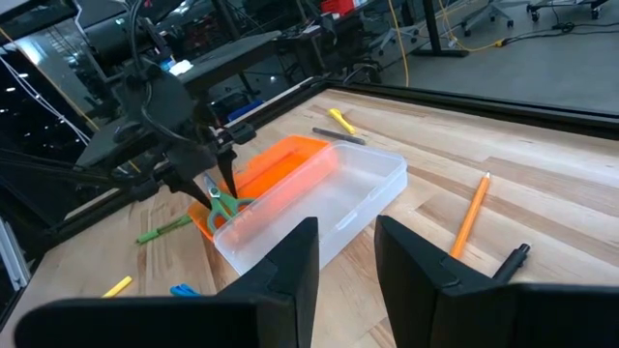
[request] How much lateral travel brings the tool tip in line with the scissors at (224, 202) in mm? Just the number. Count right as positive.
[reply] -138
[request] Project the fingertip-to-scissors at (224, 202) vector onto the approach axis: how long is it in mm? Just the number.
[reply] 301
